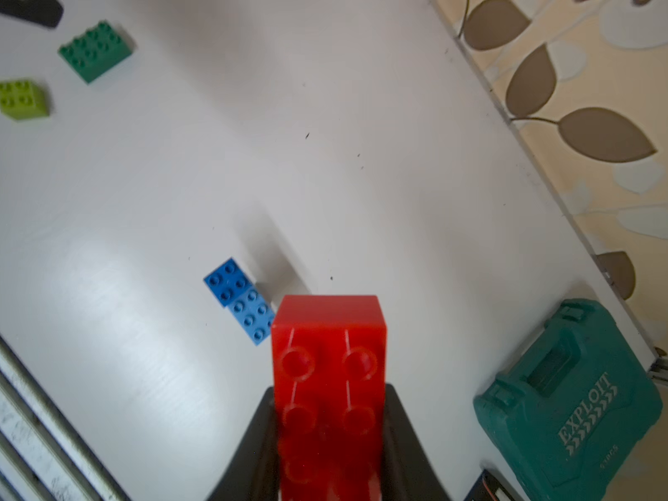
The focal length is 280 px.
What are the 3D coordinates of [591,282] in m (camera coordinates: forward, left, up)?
(0.517, -0.453, -0.052)

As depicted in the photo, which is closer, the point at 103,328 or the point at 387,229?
the point at 103,328

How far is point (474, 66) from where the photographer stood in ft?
1.49

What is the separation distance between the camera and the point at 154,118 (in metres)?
0.35

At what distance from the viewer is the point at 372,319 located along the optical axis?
8.1cm

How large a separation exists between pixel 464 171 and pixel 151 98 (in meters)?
0.47

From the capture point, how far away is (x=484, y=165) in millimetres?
483

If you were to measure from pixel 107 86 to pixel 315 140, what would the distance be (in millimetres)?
273

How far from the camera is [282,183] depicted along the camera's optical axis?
387 mm

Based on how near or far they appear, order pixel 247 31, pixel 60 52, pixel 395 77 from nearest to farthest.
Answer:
pixel 60 52 < pixel 247 31 < pixel 395 77

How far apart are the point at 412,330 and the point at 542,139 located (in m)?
0.34

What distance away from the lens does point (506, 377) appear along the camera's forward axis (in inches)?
16.01

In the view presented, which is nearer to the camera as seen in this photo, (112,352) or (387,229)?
(112,352)

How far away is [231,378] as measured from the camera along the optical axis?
1.136 feet

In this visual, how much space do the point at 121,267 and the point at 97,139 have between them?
0.15 metres

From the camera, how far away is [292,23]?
41.7cm

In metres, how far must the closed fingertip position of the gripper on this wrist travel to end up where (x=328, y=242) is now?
0.31

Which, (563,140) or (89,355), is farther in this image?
(563,140)

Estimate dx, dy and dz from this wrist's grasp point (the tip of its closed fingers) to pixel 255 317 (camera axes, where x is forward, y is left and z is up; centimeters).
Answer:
(20.1, 8.0, -1.6)

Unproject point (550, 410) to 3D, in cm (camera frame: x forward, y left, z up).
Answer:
(38.3, -28.2, -19.5)

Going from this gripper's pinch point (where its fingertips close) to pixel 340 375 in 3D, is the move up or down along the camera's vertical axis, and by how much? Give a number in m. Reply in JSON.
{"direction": "up", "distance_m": 0.017}

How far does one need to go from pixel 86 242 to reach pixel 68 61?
19.8 centimetres

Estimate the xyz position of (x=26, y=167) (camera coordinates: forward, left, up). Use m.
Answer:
(0.310, 0.360, 0.090)

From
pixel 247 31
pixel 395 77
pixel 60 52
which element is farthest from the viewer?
pixel 395 77

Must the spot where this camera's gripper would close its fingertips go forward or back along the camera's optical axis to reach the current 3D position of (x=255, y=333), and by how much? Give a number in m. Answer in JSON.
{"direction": "forward", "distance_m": 0.202}

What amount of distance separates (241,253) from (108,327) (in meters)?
0.17

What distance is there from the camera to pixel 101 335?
314 millimetres
